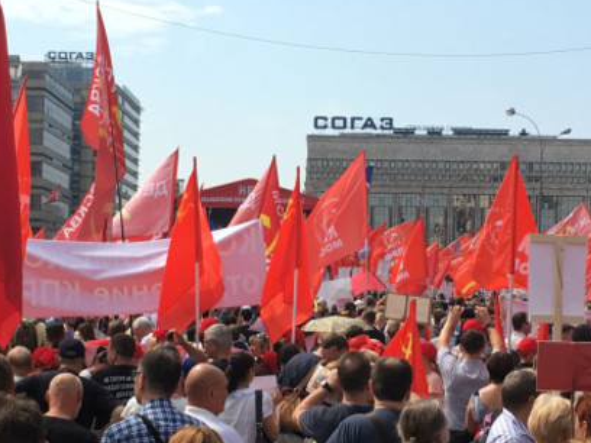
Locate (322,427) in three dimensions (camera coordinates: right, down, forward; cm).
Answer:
(14, 105, 644)

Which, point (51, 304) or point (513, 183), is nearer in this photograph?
point (51, 304)

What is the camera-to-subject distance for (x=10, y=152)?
7.99 metres

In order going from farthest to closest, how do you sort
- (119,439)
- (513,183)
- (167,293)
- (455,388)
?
1. (513,183)
2. (167,293)
3. (455,388)
4. (119,439)

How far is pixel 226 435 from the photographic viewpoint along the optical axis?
571cm

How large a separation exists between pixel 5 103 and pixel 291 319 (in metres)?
4.93

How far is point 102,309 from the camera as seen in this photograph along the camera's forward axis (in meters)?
12.0

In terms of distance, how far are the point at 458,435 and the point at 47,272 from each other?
4583 millimetres

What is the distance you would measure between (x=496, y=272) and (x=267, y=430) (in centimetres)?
728

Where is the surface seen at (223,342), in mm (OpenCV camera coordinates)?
(-492, 830, 8715)

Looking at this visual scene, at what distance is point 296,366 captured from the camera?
9.24 m

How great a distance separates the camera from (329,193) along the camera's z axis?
15716 millimetres

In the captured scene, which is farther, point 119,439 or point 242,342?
point 242,342

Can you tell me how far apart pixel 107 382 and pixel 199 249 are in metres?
3.51

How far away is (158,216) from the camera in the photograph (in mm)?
16305

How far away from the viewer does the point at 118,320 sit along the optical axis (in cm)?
1398

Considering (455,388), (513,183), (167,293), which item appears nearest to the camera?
(455,388)

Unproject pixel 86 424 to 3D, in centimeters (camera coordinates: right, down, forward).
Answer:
(-118, 115, 718)

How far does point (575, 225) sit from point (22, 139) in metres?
13.8

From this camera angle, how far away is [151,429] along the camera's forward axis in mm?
5438

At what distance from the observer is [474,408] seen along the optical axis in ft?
26.3

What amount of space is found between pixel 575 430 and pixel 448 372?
3781 millimetres

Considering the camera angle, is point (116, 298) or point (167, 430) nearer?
point (167, 430)
